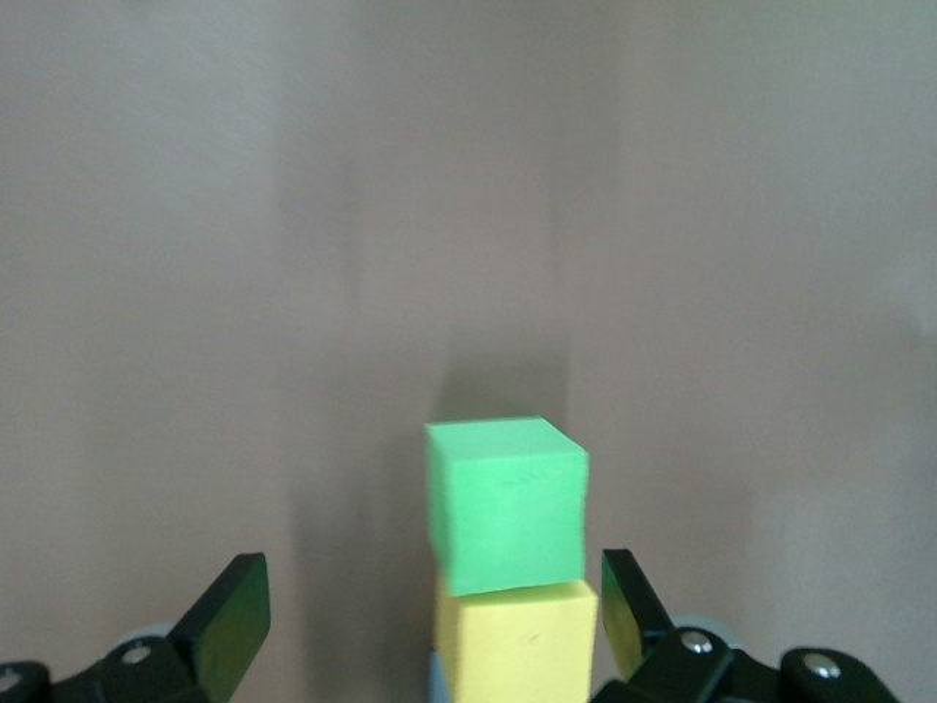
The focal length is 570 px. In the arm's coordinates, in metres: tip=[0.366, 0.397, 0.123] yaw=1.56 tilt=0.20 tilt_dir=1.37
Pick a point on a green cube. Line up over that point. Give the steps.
Green cube: at (505, 498)
Where the gripper would land: (400, 438)
Offset right in the picture ≈ 0.037 m
Offset up in the picture ≈ -0.010 m
Picture right, in the arm's axes = (cos(yaw), sin(yaw)) = (cos(1.56), sin(1.56)) = (0.011, 1.000)
Picture up, in the arm's axes = (-sin(yaw), cos(yaw)) = (-1.000, 0.011)
Move = offset right · picture right + offset up · picture up = 0.037 · (0.011, 1.000) + (-0.010) · (-1.000, 0.011) = (0.010, 0.037) m
New position = tip + move = (0.366, 0.397) + (0.010, 0.037) = (0.376, 0.434) m
Distance to move = √(0.010² + 0.037²) = 0.038 m
Already lined up (within 0.02 m)? 0.038 ≥ 0.02, so no
